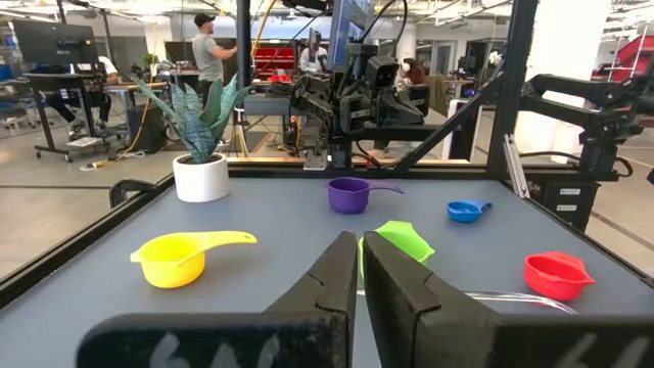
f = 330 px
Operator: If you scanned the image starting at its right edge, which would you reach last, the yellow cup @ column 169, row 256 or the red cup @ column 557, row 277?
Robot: The yellow cup
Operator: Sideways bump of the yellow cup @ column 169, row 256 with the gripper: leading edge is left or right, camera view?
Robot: Left
